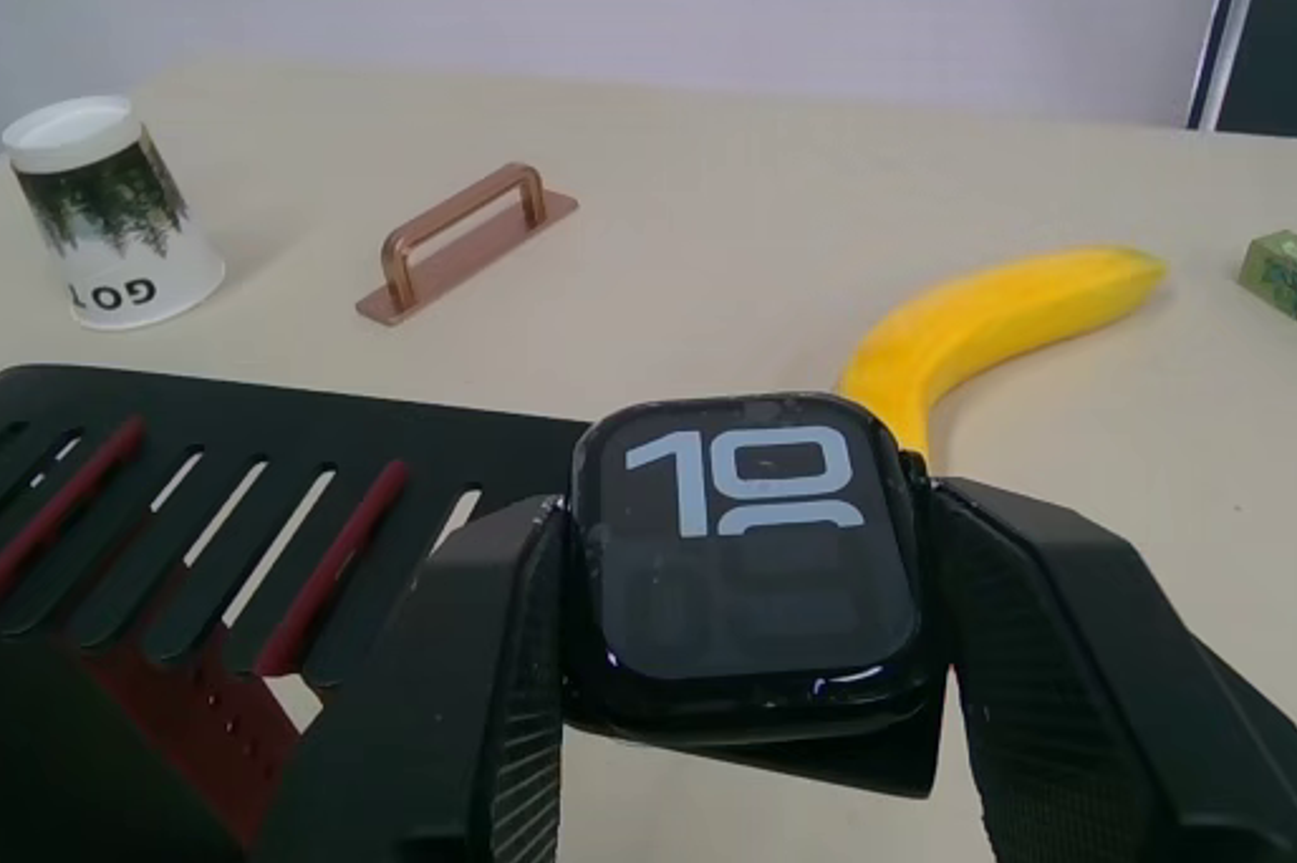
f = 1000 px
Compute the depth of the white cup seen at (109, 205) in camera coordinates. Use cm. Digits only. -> 45.7
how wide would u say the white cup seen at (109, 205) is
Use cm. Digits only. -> 6.5
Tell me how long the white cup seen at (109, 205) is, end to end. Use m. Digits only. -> 0.111
